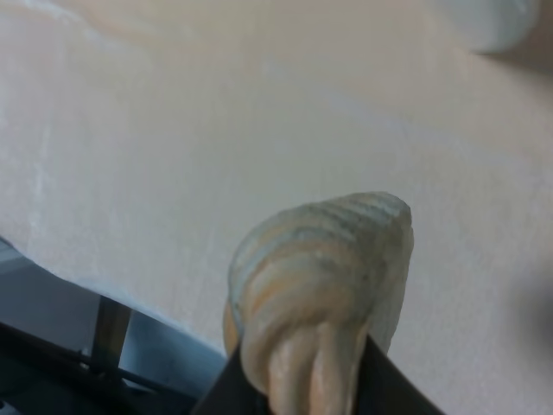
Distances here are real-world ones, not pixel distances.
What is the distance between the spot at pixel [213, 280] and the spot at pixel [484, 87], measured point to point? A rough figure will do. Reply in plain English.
Roughly 238 millimeters in a straight line.
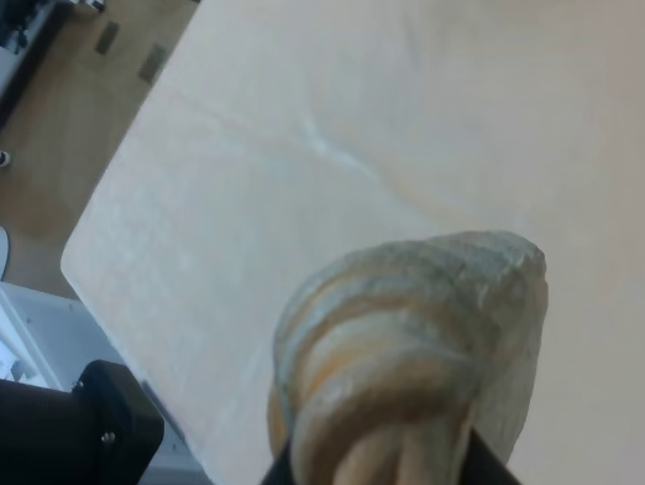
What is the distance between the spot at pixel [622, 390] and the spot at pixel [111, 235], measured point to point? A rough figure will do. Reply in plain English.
Roughly 494 millimeters in a straight line.
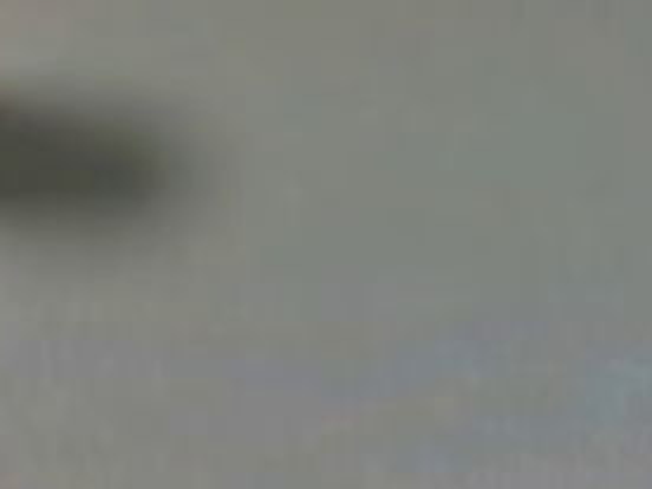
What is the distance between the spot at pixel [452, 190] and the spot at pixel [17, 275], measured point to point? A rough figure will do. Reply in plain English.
Roughly 132 millimeters in a straight line.
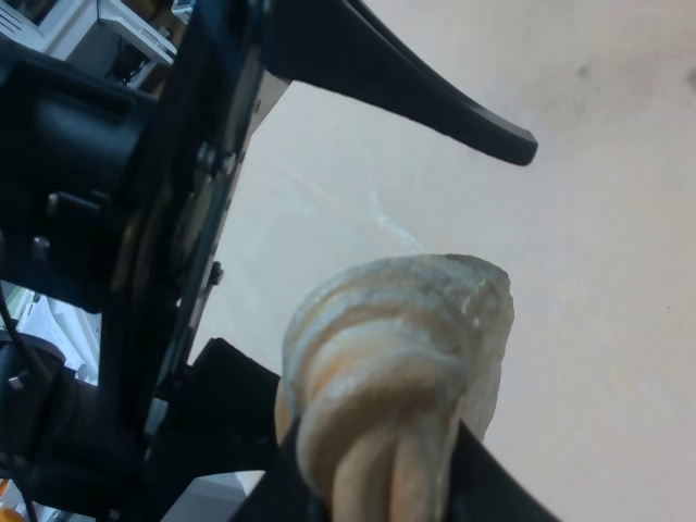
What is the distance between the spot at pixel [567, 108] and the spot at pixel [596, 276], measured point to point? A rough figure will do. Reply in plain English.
Roughly 143 millimeters in a straight line.
